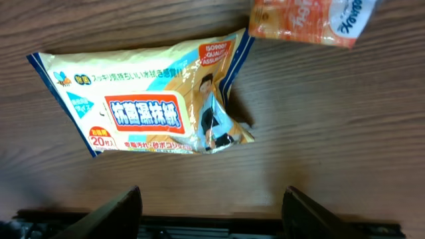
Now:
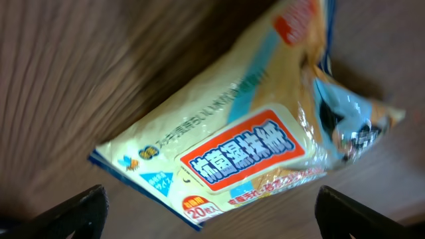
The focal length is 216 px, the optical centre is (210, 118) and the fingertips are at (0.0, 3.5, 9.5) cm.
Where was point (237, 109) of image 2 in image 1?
[156, 84]
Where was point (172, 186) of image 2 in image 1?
[88, 113]
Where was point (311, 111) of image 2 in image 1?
[198, 109]
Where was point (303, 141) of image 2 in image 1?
[186, 125]
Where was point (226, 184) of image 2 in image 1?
[128, 130]
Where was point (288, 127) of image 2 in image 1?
[181, 112]
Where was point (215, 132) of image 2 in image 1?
[137, 91]
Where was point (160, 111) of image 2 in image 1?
[106, 56]
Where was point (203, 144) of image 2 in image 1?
[125, 95]
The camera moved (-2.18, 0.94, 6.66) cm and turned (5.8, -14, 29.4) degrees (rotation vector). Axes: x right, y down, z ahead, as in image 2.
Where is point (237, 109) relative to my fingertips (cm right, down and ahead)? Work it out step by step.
In image 1: (156, 84)
Lens distortion: small
Without the rotation = (156, 84) rotated by (-5.8, 14, -29.4) degrees = (204, 123)
Disparity in x = 204 - 237 = -33 px
Pixels from centre = 204 - 210 = -6 px
Depth = (focal length · move right - pixels from centre · move ahead) / disparity = (216 · (-2.18) - (-6) · 6.66) / (-33) = (-470.88 - (-39.96)) / (-33) = -430.92 / (-33) = 13.1 cm
Right of the camera = (x - centre x) · depth / focal length = (237 - 210) · 13.1 / 216 = 1.6 cm
Down from the camera = (y - centre y) · depth / focal length = (109 - 118) · 13.1 / 216 = -0.5 cm
From the fingertips = (right, down, depth) - fingertips = (1.6, -0.5, 13.1) - (0.0, 3.5, 9.5) = (1.6, -4.0, 3.6) cm
Would closing now pinch that exact spot? no
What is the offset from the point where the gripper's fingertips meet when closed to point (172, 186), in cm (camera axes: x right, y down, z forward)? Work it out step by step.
In image 1: (88, 113)
Lens distortion: small
Without the rotation = (88, 113) rotated by (-5.8, 14, -29.4) degrees = (164, 177)
Disparity in y = 177 - 186 = -9 px, too small to triangulate
Estimated depth ≈ 18.2 cm
Right of the camera = (x - centre x) · depth / focal length = (172 - 210) · 18.2 / 216 = -3.2 cm
Down from the camera = (y - centre y) · depth / focal length = (186 - 118) · 18.2 / 216 = 5.7 cm
From the fingertips = (right, down, depth) - fingertips = (-3.2, 5.7, 18.2) - (0.0, 3.5, 9.5) = (-3.2, 2.2, 8.7) cm
Would closing now pinch that exact spot? no
